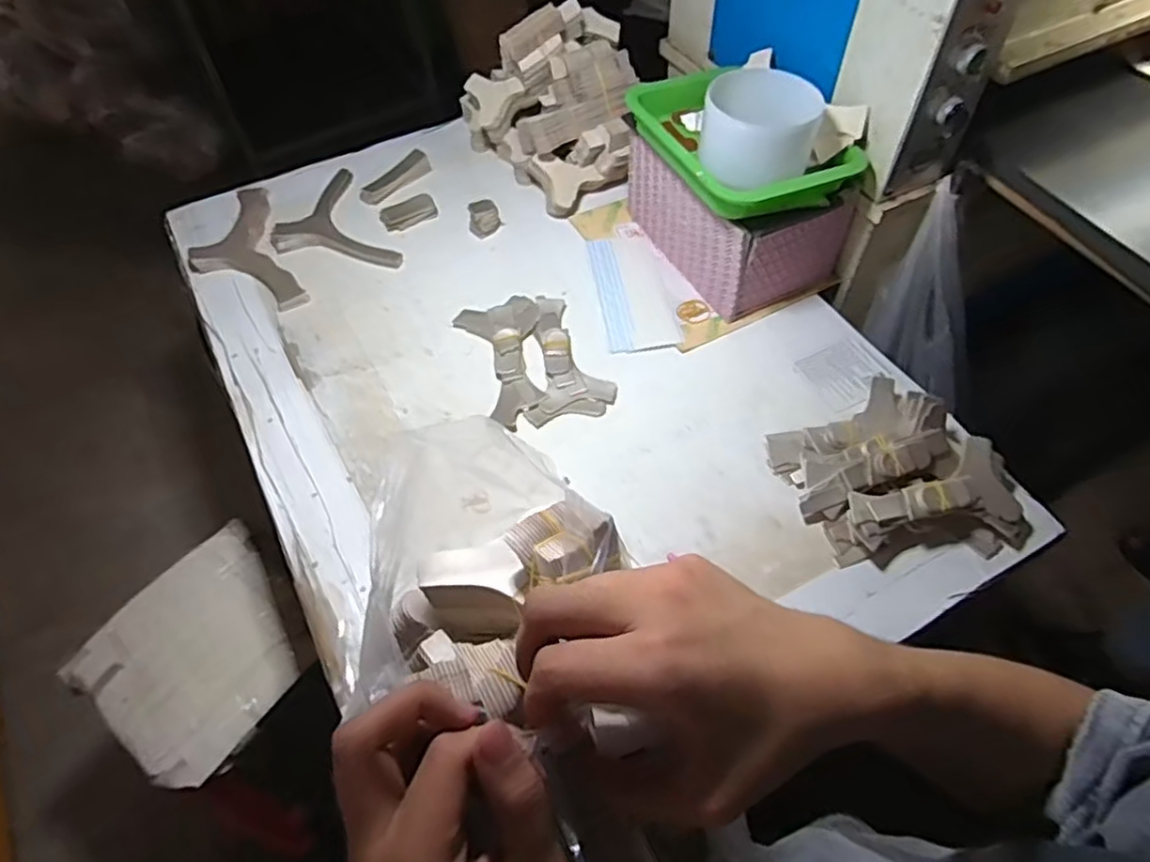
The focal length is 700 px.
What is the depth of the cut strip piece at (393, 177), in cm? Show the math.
Opposite edges: (362, 201), (427, 156)
Actual span: about 12.0 cm
Span in pixels = sqrt((427 - 362)^2 + (201 - 156)^2) = 79 px
Distance = focal length * actual span / span in pixels = 700 * 12.0 / 79 = 106.3 cm
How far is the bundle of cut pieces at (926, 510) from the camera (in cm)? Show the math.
Opposite edges: (837, 562), (1014, 485)
Actual span: about 19.8 cm
Span in pixels = sqrt((1014 - 837)^2 + (562 - 485)^2) = 193 px
Distance = focal length * actual span / span in pixels = 700 * 19.8 / 193 = 71.8 cm
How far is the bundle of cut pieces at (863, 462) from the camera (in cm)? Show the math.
Opposite edges: (788, 483), (941, 400)
Actual span: about 18.9 cm
Span in pixels = sqrt((941 - 788)^2 + (483 - 400)^2) = 174 px
Distance = focal length * actual span / span in pixels = 700 * 18.9 / 174 = 76.0 cm
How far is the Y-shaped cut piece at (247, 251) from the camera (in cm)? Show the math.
Opposite edges: (239, 190), (285, 310)
Actual span: about 17.9 cm
Span in pixels = sqrt((285 - 239)^2 + (310 - 190)^2) = 129 px
Distance = focal length * actual span / span in pixels = 700 * 17.9 / 129 = 97.1 cm
